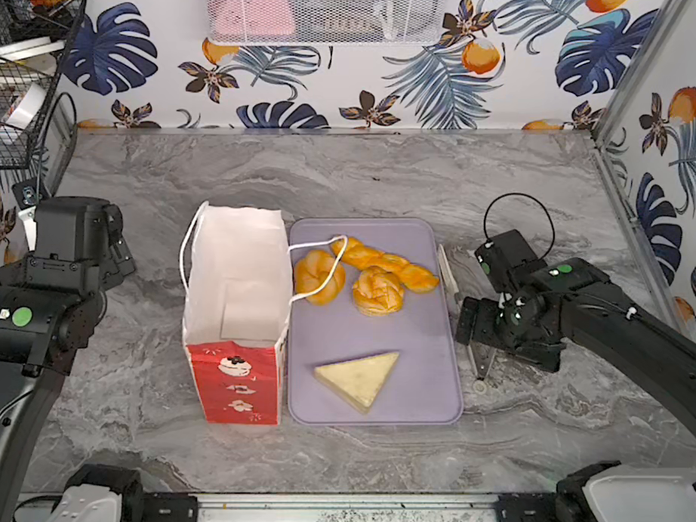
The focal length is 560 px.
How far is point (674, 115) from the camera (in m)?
1.044
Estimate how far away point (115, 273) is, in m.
0.647
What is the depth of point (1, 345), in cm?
44.8
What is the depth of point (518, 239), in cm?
70.9
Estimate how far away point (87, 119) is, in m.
1.250
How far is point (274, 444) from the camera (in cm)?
83.3
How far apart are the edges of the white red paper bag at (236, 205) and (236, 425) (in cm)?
32.6
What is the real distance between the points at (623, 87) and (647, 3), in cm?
18.1
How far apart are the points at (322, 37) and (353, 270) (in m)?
0.406
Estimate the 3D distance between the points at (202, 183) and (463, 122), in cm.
59.3
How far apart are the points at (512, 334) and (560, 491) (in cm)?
19.7
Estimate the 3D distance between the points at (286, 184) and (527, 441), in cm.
61.3
